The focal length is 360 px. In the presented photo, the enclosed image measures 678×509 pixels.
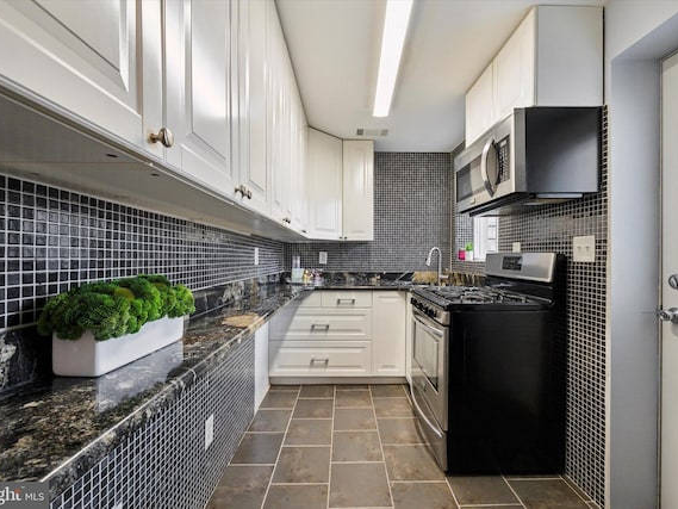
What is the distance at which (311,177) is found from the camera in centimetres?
341

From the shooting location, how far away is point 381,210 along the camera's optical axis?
391cm

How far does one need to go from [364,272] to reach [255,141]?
2.59 meters

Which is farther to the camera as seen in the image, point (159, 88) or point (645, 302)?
point (645, 302)

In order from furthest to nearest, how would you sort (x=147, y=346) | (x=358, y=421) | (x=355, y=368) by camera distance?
(x=355, y=368)
(x=358, y=421)
(x=147, y=346)

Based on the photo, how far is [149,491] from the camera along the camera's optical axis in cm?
115

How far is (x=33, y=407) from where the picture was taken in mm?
610

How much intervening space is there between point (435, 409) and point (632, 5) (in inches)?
84.4

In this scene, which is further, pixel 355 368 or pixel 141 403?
pixel 355 368

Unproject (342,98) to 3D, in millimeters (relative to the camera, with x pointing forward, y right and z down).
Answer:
(2711, 31, -1187)

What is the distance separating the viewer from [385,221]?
12.8 ft

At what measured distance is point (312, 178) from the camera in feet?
11.2

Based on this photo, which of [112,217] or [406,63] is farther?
[406,63]

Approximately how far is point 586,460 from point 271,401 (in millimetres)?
2083

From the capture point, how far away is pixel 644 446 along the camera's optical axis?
155 cm

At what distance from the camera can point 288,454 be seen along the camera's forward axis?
2.06 meters

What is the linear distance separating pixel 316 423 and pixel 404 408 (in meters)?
0.71

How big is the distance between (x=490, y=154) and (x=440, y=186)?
6.51ft

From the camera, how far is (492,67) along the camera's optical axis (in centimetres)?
215

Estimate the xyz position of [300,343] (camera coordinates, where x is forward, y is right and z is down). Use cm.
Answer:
(319, -34, 80)

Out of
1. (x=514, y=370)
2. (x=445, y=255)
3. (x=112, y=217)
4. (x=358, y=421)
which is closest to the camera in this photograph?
(x=112, y=217)

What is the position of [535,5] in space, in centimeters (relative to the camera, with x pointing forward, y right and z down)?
(171, 96, -121)

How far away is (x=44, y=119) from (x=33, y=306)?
487 millimetres
